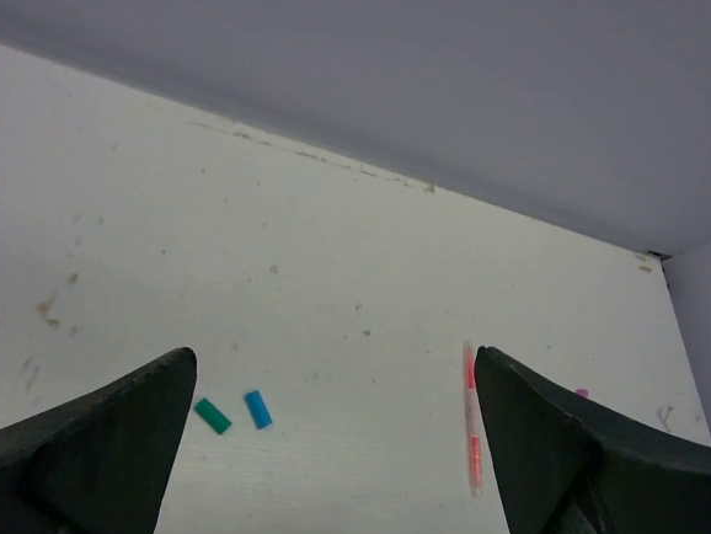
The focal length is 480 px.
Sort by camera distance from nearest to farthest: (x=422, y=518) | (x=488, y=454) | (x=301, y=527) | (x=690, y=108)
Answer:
1. (x=301, y=527)
2. (x=422, y=518)
3. (x=488, y=454)
4. (x=690, y=108)

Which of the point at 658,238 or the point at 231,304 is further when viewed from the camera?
the point at 658,238

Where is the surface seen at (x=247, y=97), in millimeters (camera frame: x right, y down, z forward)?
(-112, -176, 505)

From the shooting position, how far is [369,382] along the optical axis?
0.449 meters

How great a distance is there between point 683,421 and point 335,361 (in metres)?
0.510

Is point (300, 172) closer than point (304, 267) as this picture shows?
No

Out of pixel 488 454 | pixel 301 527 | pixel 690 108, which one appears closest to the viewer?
pixel 301 527

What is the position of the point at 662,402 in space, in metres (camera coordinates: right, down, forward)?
(0.410, 0.182, 0.620)

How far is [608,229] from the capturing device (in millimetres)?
717

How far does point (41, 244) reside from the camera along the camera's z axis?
37.6cm

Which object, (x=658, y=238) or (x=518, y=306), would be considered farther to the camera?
(x=658, y=238)

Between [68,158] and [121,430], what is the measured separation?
1.283 feet

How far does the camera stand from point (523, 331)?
0.563 meters

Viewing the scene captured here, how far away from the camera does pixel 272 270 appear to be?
1.487 feet

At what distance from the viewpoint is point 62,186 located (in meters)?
0.401

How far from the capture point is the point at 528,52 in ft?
1.469

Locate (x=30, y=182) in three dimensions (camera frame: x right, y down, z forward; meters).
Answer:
(-0.263, -0.068, 0.392)

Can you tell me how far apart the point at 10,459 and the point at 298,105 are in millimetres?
485

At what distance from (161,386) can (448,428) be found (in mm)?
391

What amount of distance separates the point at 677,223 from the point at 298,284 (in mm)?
596

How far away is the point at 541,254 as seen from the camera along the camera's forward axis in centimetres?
63.6

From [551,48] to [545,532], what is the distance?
0.456 meters

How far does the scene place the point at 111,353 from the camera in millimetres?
365
